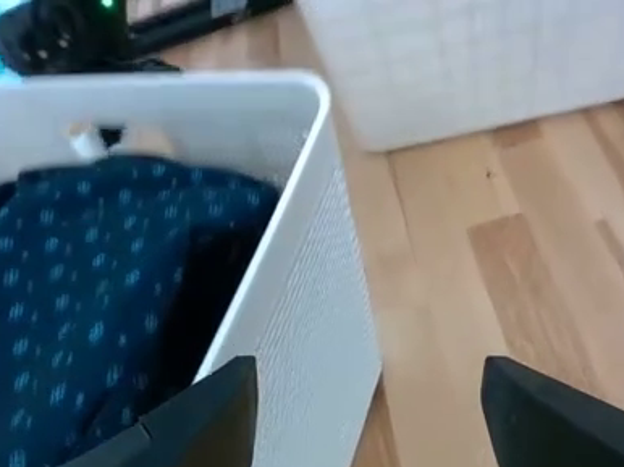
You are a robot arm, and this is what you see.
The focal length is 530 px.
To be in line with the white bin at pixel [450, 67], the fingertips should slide 0.091 m to the right.
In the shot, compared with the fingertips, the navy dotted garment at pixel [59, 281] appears higher.
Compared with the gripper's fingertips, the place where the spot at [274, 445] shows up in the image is lower.
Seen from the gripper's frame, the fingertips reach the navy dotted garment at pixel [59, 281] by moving 0.093 m to the left, 0.003 m up and 0.060 m forward.
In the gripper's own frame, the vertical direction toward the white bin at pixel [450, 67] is up.
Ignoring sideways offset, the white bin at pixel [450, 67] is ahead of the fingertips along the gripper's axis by 0.352 m.
